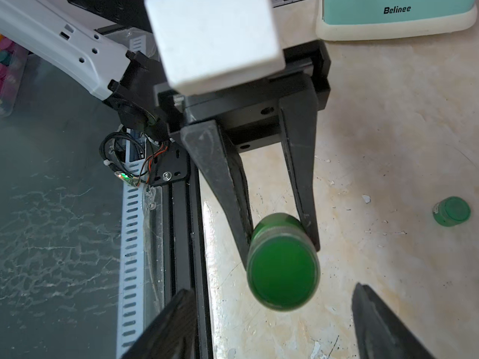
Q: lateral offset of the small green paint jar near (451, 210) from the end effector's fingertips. Right by 0.239 metres.
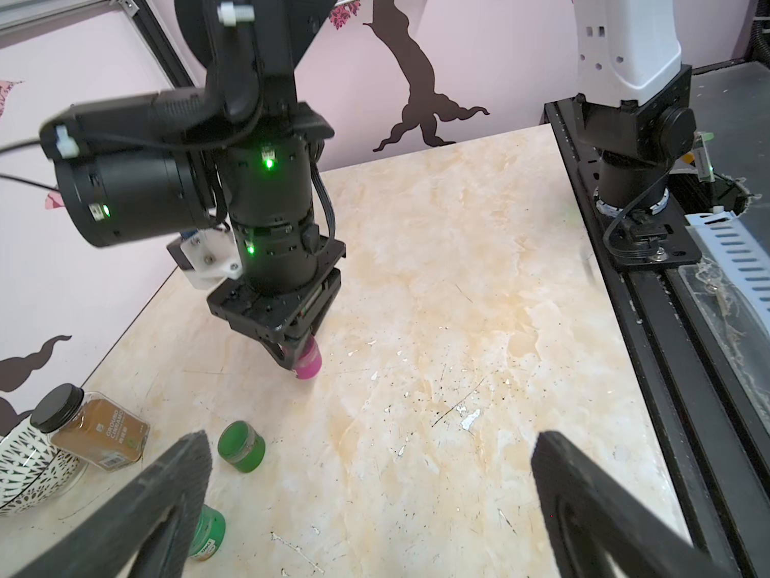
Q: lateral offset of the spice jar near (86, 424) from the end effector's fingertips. Left by 0.283 metres.
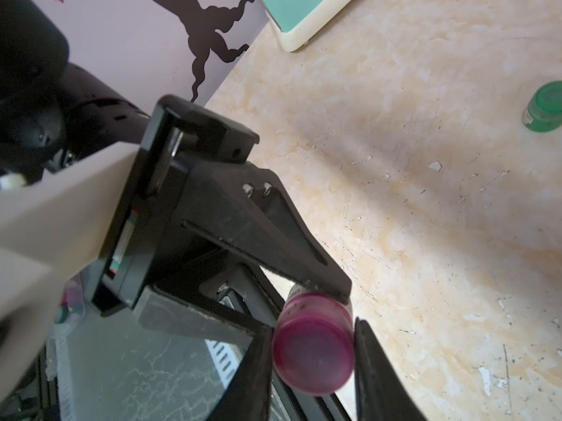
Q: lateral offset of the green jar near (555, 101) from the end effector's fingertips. Right by 0.227 metres.
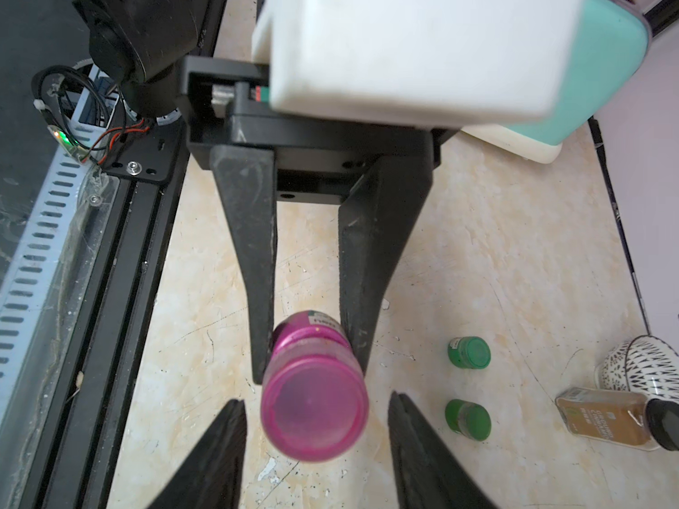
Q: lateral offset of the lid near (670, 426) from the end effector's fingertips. Right by 0.347 metres.
